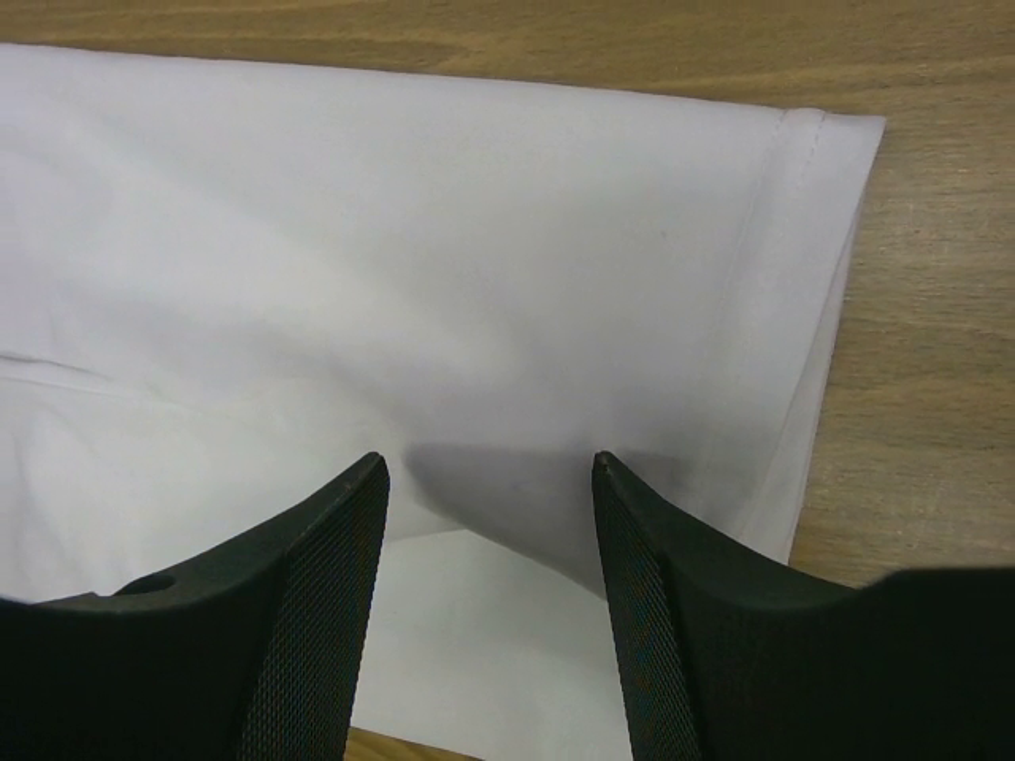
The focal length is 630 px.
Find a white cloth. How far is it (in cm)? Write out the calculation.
Pixel: (276, 273)
Edge pixels: (384, 732), (442, 78)
Apparent size = sqrt((442 - 384)^2 + (732 - 78)^2) = 657 px
Physical size ≈ 20.4 cm
Distance from the camera = focal length * physical size / apparent size = 630 * 20.4 / 657 = 19.6 cm
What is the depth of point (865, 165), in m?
0.135
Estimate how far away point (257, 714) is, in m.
0.075
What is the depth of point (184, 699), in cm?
6.0
